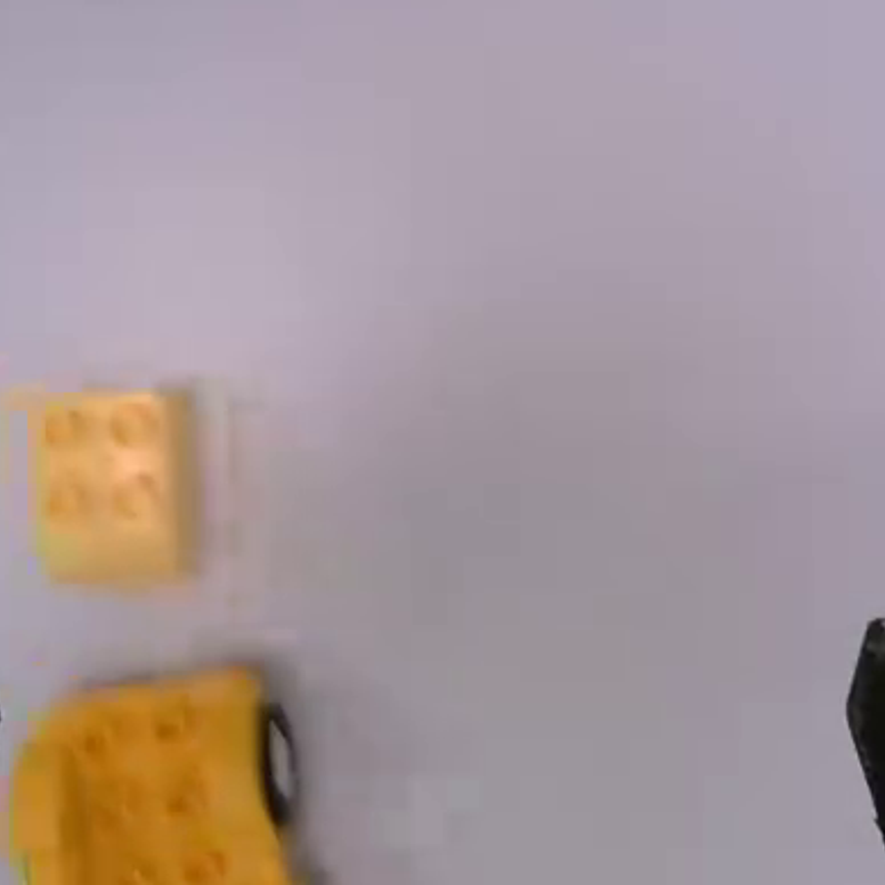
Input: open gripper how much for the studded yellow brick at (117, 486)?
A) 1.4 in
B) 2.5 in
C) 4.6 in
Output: A)
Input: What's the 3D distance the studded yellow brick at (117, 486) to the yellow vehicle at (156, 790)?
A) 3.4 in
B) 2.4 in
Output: B)
